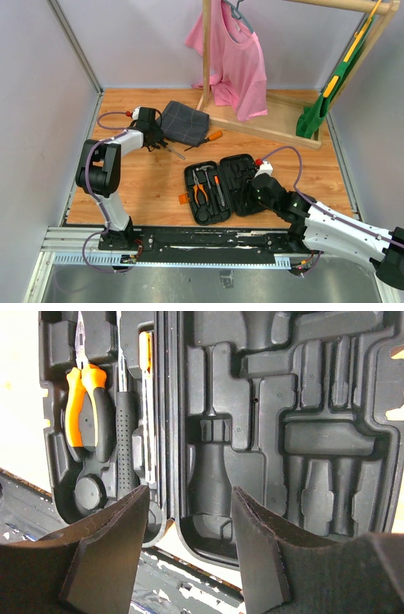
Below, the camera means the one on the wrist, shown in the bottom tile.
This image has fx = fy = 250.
Input: Robot, how far are your fingertips from the slim screwdriver @ [145, 368]? Spell it out.
Output: five inches
